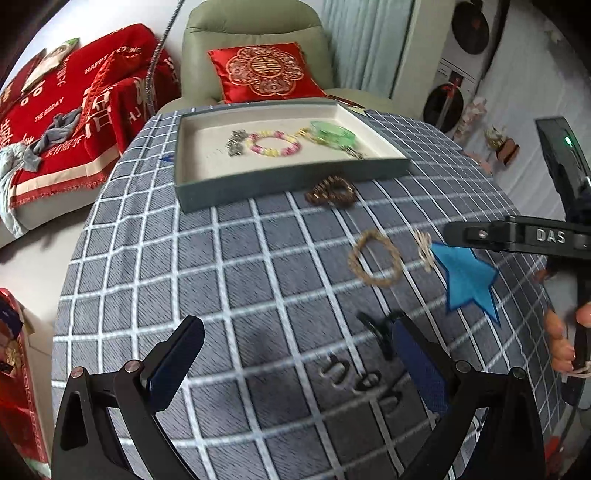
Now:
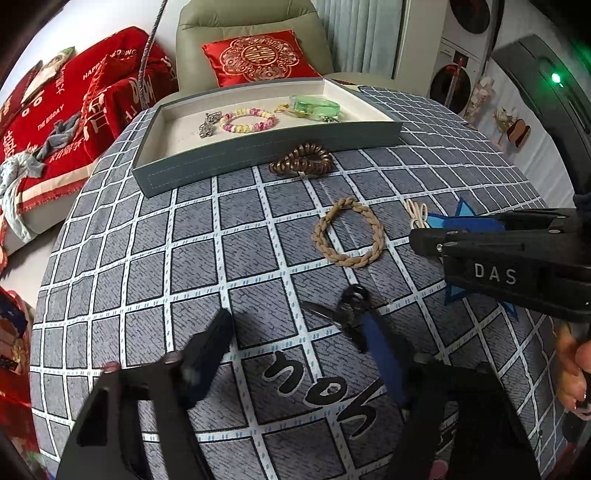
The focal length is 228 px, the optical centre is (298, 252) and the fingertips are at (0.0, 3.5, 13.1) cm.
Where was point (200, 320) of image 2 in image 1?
[263, 332]
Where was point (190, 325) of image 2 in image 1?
[253, 337]
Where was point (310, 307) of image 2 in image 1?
[353, 319]
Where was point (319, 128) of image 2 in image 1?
[346, 163]
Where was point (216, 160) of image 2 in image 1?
[255, 184]
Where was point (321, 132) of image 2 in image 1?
[347, 166]
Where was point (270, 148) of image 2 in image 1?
[301, 176]
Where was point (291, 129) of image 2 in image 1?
[324, 163]
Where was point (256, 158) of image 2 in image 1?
[289, 185]
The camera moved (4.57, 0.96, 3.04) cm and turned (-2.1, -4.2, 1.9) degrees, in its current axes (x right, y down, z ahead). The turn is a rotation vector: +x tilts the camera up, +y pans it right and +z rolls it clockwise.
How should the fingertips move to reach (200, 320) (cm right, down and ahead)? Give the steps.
Match in image 1: (263, 332)
Lens distortion: too large to triangulate
Estimated depth ~ 12.1 cm
Right of the camera ~ -5.7 cm
Down from the camera ~ 4.0 cm
Offset = (right, down, depth) - fingertips = (-5.7, 4.0, 12.1) - (0.0, 3.5, 13.1) = (-5.7, 0.5, -1.0) cm
Between the fingers? no
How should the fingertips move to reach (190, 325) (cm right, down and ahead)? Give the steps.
Match in image 1: (253, 337)
Lens distortion: too large to triangulate
Estimated depth ~ 11.8 cm
Right of the camera ~ -6.3 cm
Down from the camera ~ 4.3 cm
Offset = (right, down, depth) - fingertips = (-6.3, 4.3, 11.8) - (0.0, 3.5, 13.1) = (-6.3, 0.8, -1.3) cm
Between the fingers? no
